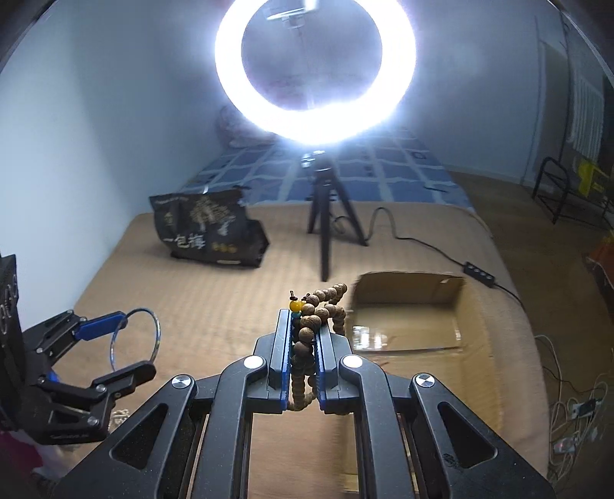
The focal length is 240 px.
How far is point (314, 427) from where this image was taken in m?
0.22

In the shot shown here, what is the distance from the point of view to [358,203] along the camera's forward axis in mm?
549

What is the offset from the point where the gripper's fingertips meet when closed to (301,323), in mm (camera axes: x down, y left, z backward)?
(-7, 2, 28)

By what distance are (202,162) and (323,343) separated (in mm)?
1083

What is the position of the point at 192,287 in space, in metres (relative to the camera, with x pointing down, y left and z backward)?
(0.060, 0.202, -0.401)

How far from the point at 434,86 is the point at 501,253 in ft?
3.51

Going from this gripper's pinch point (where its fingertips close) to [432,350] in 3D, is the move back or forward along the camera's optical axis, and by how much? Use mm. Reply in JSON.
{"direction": "forward", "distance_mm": 131}

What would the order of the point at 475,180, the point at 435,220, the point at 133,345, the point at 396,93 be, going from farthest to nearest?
the point at 475,180, the point at 435,220, the point at 133,345, the point at 396,93

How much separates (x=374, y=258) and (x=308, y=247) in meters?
0.12

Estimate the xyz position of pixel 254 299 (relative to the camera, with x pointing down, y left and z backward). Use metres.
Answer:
(0.071, 0.077, -0.371)

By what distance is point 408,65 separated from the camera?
6.92 inches

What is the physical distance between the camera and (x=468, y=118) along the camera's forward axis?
1.09 m

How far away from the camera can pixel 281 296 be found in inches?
14.57

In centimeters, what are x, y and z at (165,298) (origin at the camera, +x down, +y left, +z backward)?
(8.2, 25.8, -38.7)

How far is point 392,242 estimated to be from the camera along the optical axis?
43.4 centimetres

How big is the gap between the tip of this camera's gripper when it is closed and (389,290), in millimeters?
218

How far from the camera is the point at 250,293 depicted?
380 millimetres

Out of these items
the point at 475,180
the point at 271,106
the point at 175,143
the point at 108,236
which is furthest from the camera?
the point at 475,180

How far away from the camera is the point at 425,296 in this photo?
306 mm

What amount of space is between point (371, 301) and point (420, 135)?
57.20 inches

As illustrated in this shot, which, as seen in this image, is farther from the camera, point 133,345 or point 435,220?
point 435,220

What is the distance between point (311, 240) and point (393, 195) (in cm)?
28.4

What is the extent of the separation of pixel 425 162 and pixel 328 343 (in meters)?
0.89

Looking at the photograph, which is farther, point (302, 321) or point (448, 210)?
point (448, 210)

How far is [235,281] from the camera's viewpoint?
0.40 m

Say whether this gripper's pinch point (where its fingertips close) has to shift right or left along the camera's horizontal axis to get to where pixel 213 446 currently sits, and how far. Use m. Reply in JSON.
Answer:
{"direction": "left", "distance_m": 0.022}

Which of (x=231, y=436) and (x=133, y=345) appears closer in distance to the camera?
(x=231, y=436)
